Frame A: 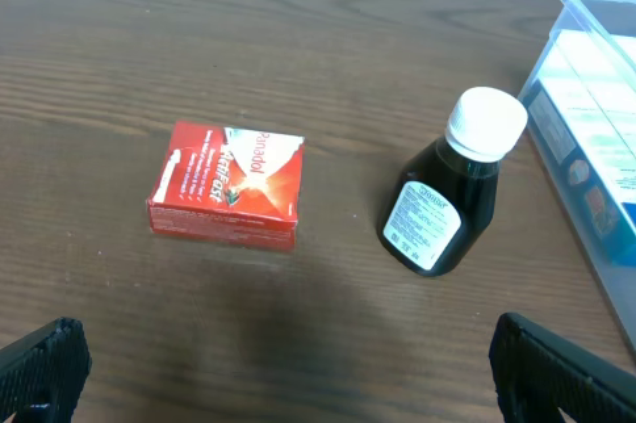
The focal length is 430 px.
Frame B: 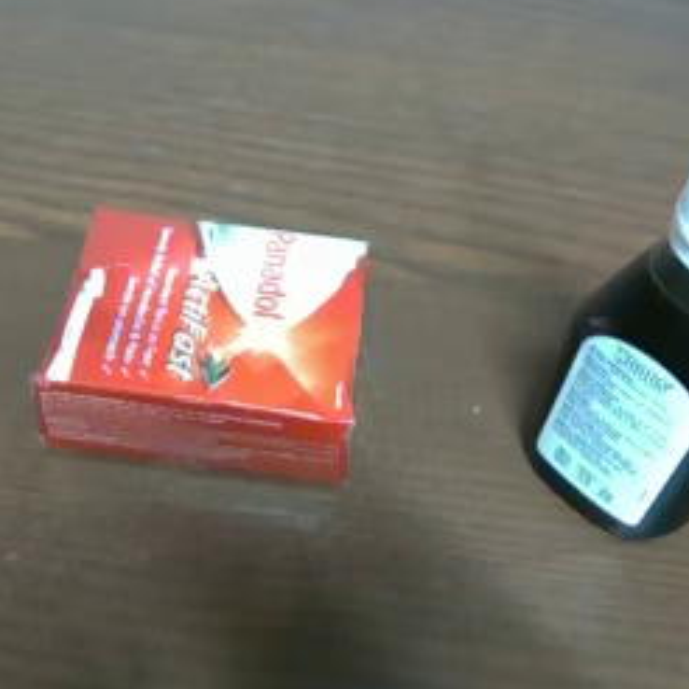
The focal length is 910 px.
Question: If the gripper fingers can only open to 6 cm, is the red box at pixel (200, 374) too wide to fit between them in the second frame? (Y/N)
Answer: Y

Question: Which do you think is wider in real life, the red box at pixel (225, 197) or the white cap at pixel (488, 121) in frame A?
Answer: the red box

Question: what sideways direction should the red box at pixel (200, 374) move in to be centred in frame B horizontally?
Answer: right

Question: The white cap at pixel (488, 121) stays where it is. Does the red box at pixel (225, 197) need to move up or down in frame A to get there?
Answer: up

